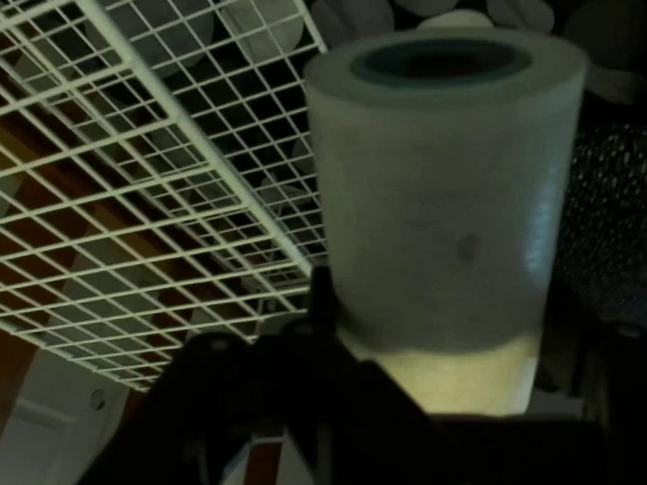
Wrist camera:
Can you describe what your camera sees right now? A pale, cylindrical roll with a hollow core is close to the camera, just above the dark gripper. White wire mesh fills much of the left side, and dark fabric with speckles is on the right. The scene is dim, with a brighter patch at the bottom of the roll.
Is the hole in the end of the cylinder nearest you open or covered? Open
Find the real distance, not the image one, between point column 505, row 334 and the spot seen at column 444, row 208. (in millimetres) The distance is about 44mm.
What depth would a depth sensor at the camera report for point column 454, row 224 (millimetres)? 112mm from the camera.
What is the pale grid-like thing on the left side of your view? It is a rack or basket made of white wire mesh.
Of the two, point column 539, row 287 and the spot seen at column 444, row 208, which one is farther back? Point column 539, row 287 is the farther one.
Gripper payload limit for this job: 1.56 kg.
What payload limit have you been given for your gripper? My gripper payload limit for this job is 1.56 kg.
